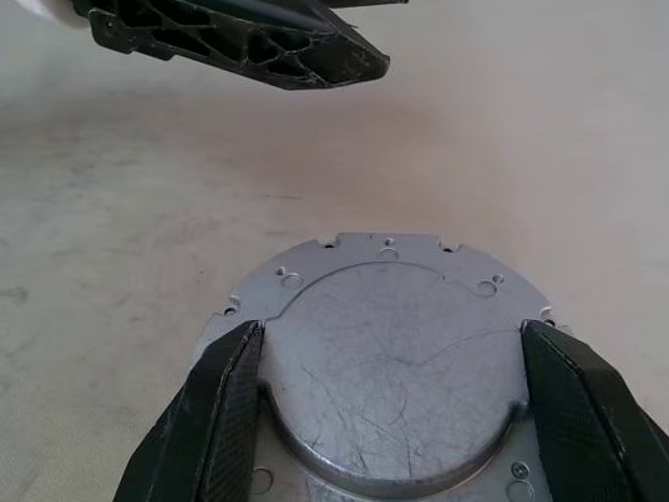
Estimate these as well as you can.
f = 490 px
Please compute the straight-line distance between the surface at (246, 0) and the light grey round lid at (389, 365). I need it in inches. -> Estimated: 3 inches.
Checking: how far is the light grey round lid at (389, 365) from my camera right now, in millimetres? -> Around 96 millimetres.
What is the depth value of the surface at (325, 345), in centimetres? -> Maybe 10 centimetres.
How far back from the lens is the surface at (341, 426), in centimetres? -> Estimated at 9 centimetres.
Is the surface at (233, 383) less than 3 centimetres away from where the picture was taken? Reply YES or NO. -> NO
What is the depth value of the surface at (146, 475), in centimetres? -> Around 6 centimetres.
